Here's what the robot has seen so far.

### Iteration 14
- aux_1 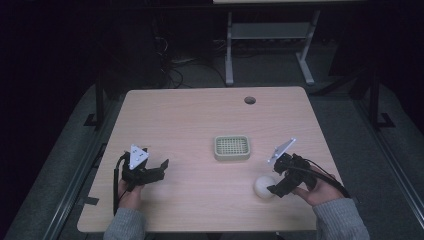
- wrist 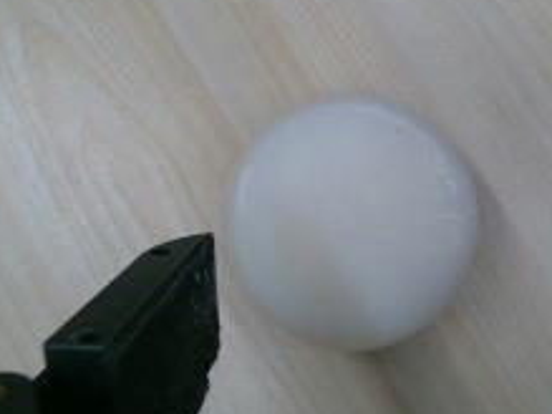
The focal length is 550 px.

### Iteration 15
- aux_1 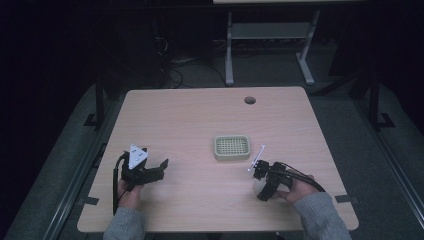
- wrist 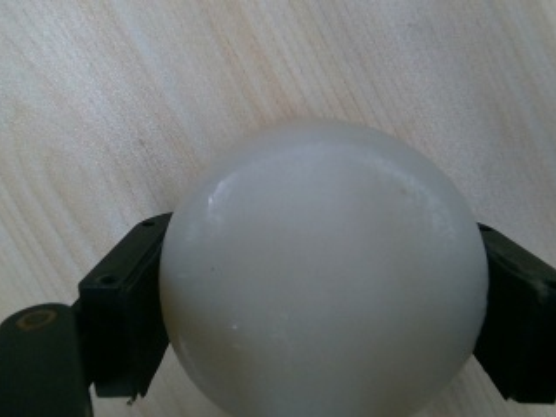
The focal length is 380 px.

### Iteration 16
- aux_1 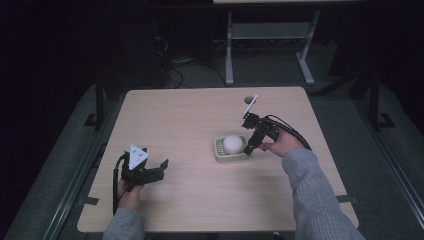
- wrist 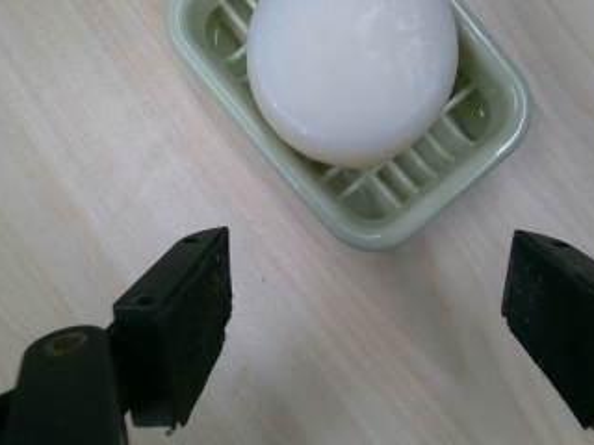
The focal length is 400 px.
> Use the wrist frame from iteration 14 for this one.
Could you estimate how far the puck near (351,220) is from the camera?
From the lens, the puck near (351,220) is about 13.1 centimetres away.
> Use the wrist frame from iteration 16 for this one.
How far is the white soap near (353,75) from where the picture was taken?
The range from the camera to the white soap near (353,75) is 11.7 centimetres.
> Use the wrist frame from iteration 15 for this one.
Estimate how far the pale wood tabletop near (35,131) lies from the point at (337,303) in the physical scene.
The distance of the point at (337,303) from the pale wood tabletop near (35,131) is about 9.0 centimetres.
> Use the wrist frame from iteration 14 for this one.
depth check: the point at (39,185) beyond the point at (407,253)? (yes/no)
yes
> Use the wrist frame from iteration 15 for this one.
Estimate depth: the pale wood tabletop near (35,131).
Seen from the camera, the pale wood tabletop near (35,131) lies at a depth of 10.0 centimetres.
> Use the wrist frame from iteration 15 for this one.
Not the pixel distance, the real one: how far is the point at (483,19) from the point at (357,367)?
The estimated distance from the point at (357,367) to the point at (483,19) is 9.0 centimetres.
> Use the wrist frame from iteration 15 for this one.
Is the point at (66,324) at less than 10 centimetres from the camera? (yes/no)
yes
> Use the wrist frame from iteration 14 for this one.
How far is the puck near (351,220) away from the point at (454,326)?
From the puck near (351,220) to the point at (454,326) it is 5.7 centimetres.
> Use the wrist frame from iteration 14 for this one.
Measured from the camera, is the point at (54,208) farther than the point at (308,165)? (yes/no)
yes
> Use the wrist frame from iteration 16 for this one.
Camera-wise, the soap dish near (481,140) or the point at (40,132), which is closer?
Measured from the camera, the closer of the soap dish near (481,140) and the point at (40,132) is the soap dish near (481,140).
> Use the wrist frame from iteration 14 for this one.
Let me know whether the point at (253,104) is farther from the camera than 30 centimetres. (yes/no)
no
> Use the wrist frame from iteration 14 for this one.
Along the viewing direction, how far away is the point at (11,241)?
The camera is separated from the point at (11,241) by 17.9 centimetres.
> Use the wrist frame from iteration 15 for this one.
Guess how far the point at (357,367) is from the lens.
The camera sees the point at (357,367) at a depth of 7.1 centimetres.
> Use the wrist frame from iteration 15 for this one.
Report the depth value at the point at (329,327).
Seen from the camera, the point at (329,327) lies at a depth of 6.9 centimetres.
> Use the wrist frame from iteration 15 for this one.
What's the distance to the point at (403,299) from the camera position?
The camera is separated from the point at (403,299) by 6.9 centimetres.
